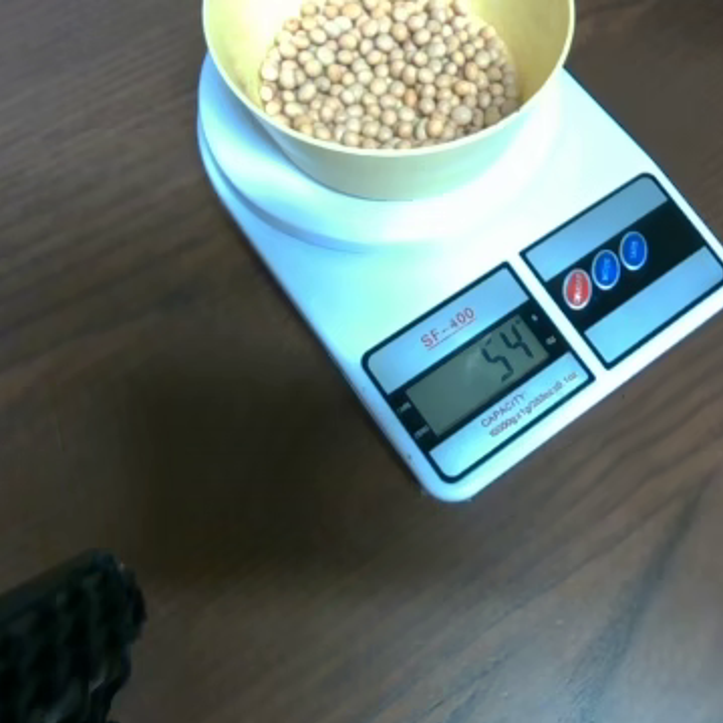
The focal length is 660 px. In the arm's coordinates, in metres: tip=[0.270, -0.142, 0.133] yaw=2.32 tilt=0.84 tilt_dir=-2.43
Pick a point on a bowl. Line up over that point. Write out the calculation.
Bowl: at (387, 174)
Going straight down, the gripper lands at: (427, 613)
Gap right in the picture ≈ -0.017 m
Gap up in the picture ≈ 0.132 m
Picture right, in the arm's axes = (cos(yaw), sin(yaw)) = (cos(2.32), sin(2.32)) = (-0.681, 0.732)
Picture up, in the arm's axes = (-sin(yaw), cos(yaw)) = (-0.732, -0.681)
Move = gap right × picture right + gap up × picture up = -0.017 × (-0.681, 0.732) + 0.132 × (-0.732, -0.681) = (-0.085, -0.102) m
Goal = tip + move = (0.270, -0.142) + (-0.085, -0.102) = (0.185, -0.244) m
Distance to move = √((-0.085)² + (-0.102)²) = 0.133 m
Lined up before moving (within 0.02 m)? 0.133 ≥ 0.02, so no
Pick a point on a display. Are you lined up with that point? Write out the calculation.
Display: at (490, 365)
Going straight down, the gripper lands at: (427, 613)
Gap right in the picture ≈ 0.020 m
Gap up in the picture ≈ 0.084 m
Picture right, in the arm's axes = (cos(yaw), sin(yaw)) = (cos(2.32), sin(2.32)) = (-0.681, 0.732)
Picture up, in the arm's axes = (-sin(yaw), cos(yaw)) = (-0.732, -0.681)
Move = gap right × picture right + gap up × picture up = 0.020 × (-0.681, 0.732) + 0.084 × (-0.732, -0.681) = (-0.075, -0.043) m
Goal = tip + move = (0.270, -0.142) + (-0.075, -0.043) = (0.195, -0.185) m
Distance to move = √((-0.075)² + (-0.043)²) = 0.086 m
Lined up (within 0.02 m)? 0.086 ≥ 0.02, so no
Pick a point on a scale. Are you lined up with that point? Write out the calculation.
Scale: at (494, 299)
Going straight down, the gripper lands at: (427, 613)
Gap right in the picture ≈ 0.022 m
Gap up in the picture ≈ 0.109 m
Picture right, in the arm's axes = (cos(yaw), sin(yaw)) = (cos(2.32), sin(2.32)) = (-0.681, 0.732)
Picture up, in the arm's axes = (-sin(yaw), cos(yaw)) = (-0.732, -0.681)
Move = gap right × picture right + gap up × picture up = 0.022 × (-0.681, 0.732) + 0.109 × (-0.732, -0.681) = (-0.095, -0.058) m
Goal = tip + move = (0.270, -0.142) + (-0.095, -0.058) = (0.175, -0.200) m
Distance to move = √((-0.095)² + (-0.058)²) = 0.111 m
Lined up (within 0.02 m)? 0.111 ≥ 0.02, so no
